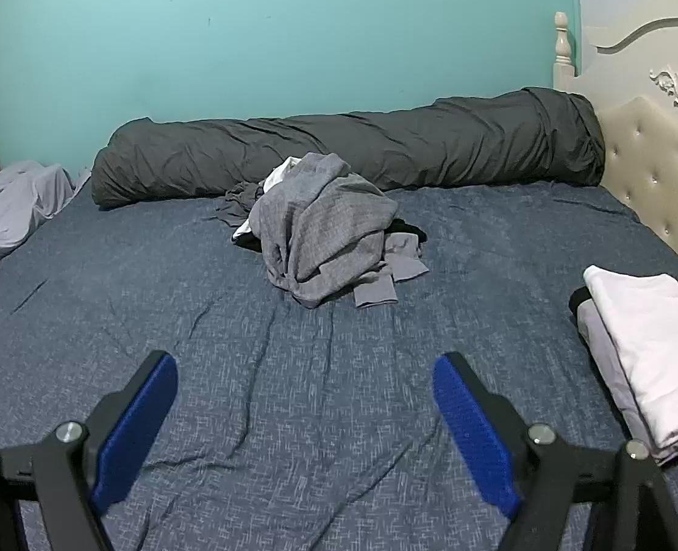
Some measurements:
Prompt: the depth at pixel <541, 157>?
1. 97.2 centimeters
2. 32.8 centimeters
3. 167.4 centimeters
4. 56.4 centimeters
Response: 1. 97.2 centimeters

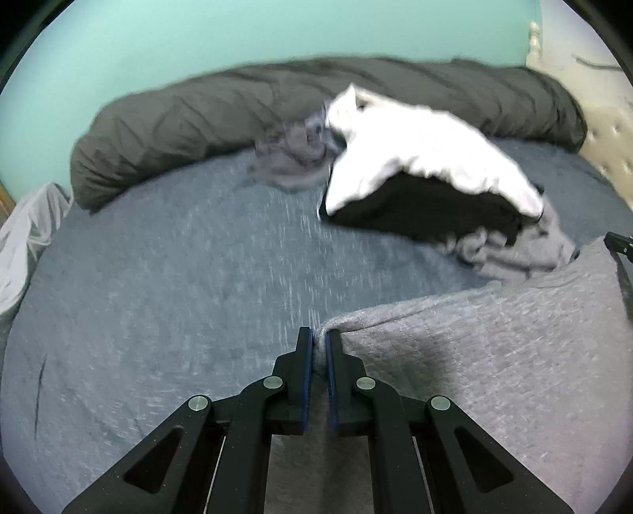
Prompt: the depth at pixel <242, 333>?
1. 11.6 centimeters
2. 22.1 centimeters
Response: 2. 22.1 centimeters

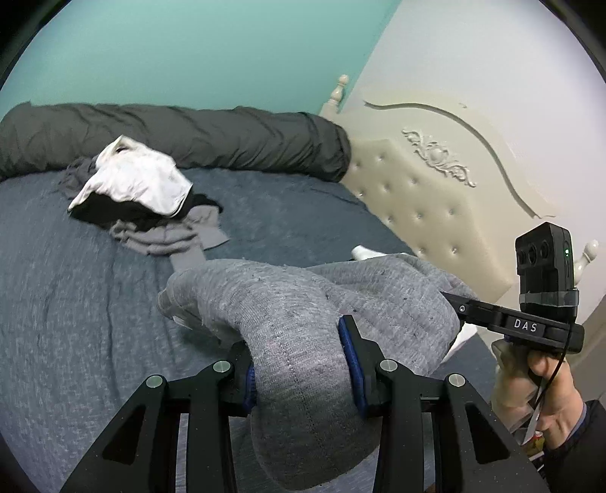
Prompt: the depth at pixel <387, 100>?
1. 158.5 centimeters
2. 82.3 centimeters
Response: 2. 82.3 centimeters

